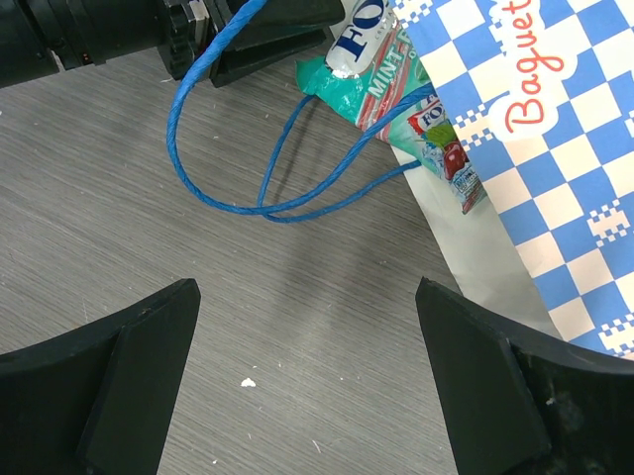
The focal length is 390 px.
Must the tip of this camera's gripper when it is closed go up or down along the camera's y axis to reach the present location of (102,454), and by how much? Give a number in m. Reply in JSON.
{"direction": "down", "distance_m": 0.029}

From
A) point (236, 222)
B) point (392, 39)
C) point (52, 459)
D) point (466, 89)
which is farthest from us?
point (236, 222)

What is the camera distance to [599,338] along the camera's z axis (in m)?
0.134

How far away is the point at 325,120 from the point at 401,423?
21.9 centimetres

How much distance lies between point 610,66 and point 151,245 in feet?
0.941

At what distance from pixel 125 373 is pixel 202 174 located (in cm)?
22.2

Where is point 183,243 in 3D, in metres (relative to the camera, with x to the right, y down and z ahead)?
(-0.097, 0.001, 0.294)

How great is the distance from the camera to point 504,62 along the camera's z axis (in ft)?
0.428

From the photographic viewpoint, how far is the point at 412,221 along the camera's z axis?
0.270 meters

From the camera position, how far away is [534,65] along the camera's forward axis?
5.09 inches

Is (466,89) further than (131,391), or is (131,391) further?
(466,89)

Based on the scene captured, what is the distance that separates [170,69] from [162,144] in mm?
83

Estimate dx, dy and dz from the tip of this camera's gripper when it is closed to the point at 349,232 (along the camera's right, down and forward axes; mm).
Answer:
(29, -25, 127)

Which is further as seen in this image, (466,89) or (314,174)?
(314,174)

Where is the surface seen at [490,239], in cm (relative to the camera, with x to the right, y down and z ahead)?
(12.0, -0.1, 26.0)

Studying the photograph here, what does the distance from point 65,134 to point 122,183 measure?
6.8cm

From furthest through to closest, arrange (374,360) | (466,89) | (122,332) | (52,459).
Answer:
(374,360), (466,89), (122,332), (52,459)

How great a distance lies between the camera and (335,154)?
0.922 feet

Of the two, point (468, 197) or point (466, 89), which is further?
point (468, 197)

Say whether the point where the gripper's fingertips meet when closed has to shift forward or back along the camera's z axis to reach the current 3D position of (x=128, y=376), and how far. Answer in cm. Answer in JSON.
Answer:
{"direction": "back", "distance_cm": 5.5}

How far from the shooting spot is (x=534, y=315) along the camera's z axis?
0.254 metres

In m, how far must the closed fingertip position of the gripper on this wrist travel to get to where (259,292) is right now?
0.140

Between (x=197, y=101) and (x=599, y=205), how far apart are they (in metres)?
0.269

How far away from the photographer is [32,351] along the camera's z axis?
8.0cm

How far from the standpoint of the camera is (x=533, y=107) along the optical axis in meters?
0.131

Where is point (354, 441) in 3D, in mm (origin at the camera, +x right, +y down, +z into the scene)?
(29, 138, 266)

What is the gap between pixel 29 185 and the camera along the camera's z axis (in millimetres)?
318
